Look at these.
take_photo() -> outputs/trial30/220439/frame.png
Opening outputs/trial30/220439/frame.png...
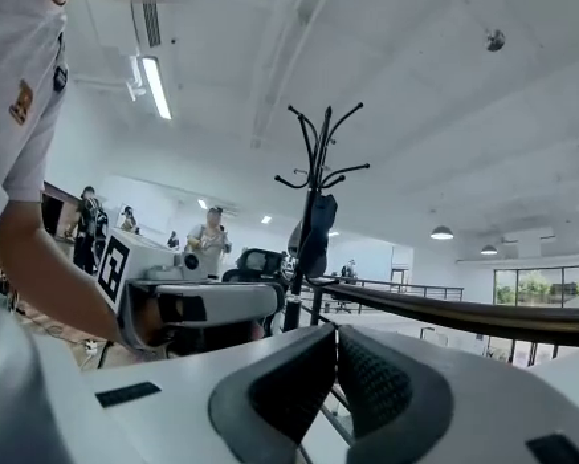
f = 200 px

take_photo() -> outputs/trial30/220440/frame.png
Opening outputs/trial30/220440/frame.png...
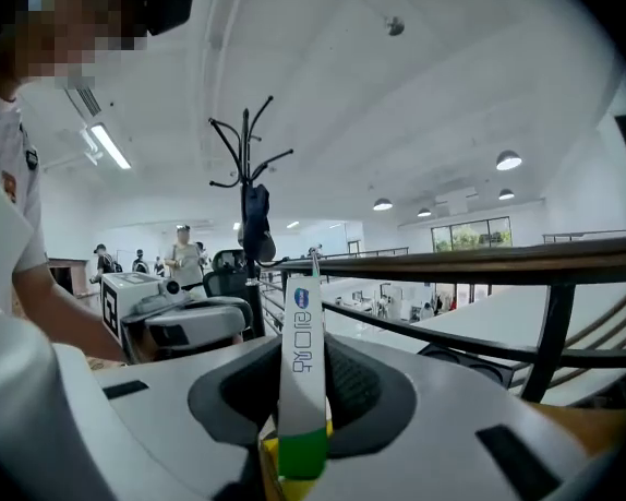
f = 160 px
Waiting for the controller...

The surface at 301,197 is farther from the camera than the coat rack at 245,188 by 4.8 meters.
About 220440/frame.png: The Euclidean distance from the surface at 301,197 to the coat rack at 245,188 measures 5.0 meters.
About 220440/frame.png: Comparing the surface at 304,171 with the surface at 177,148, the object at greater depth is the surface at 304,171.
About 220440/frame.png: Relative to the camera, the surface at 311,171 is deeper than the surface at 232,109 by 2.6 meters.
